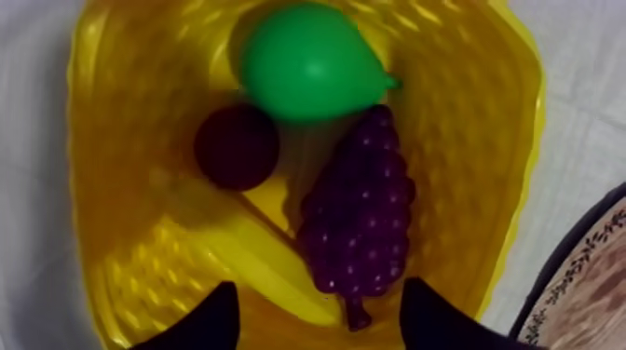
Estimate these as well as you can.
### please estimate depth for the small red fruit @ column 236, row 145
Report lengths in centimetres. Don't guess: give "missing" if it isn't shown.
21.1cm

### Is it more than 10cm from the camera to the green pear @ column 307, row 61? Yes or no? Don't guess: give "missing" if it isn't shown.
yes

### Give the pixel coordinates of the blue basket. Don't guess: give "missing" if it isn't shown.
missing

